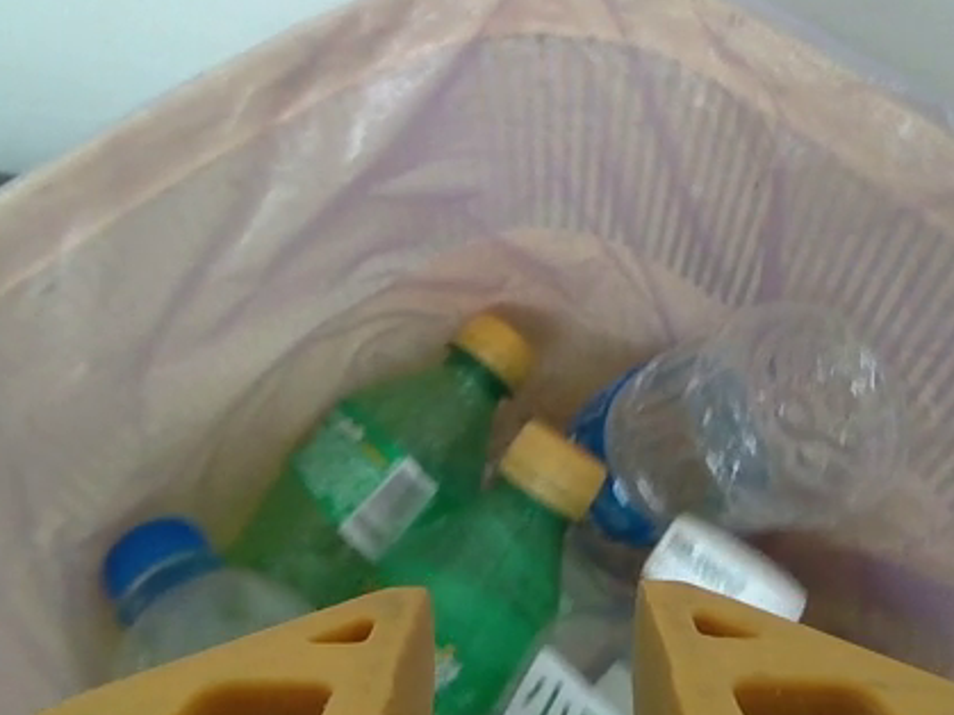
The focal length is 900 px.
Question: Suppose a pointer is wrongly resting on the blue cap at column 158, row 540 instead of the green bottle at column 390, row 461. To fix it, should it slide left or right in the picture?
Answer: right

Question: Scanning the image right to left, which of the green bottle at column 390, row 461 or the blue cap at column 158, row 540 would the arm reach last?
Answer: the blue cap

